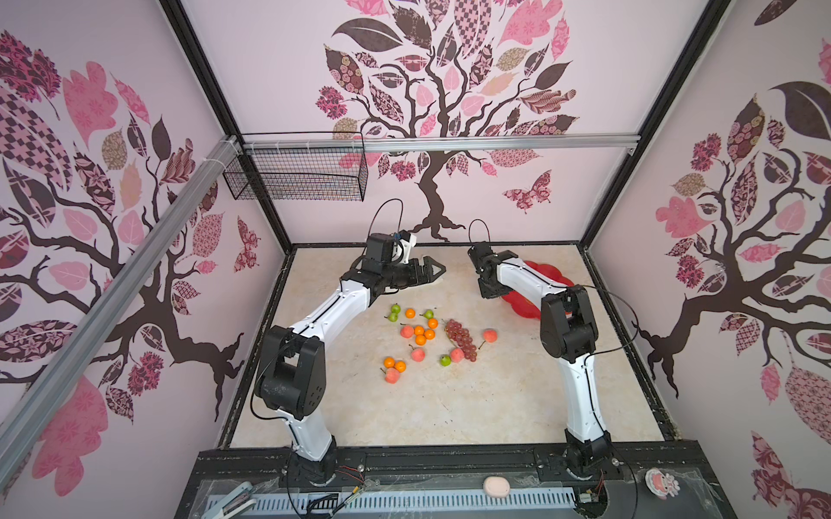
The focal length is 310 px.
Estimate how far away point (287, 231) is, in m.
1.221
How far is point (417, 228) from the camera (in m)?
1.221
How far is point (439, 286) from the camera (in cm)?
110.7
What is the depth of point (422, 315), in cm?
102.6
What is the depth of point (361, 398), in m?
0.873
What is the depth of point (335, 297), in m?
0.588
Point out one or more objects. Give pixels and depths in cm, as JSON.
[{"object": "pink fake peach", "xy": [417, 354], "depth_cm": 90.6}, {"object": "black wire basket", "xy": [252, 178], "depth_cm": 97.2}, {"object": "pink fake peach", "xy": [489, 335], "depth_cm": 94.5}, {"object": "pink fake peach", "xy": [392, 376], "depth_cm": 86.7}]
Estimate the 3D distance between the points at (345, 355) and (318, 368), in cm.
47.2
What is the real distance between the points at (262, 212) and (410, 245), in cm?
61.0
